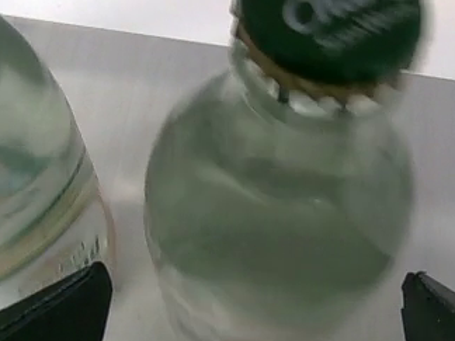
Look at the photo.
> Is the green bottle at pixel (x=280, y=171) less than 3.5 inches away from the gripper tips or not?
Yes
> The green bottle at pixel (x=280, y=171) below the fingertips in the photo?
No
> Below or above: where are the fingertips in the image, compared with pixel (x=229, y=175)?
Below
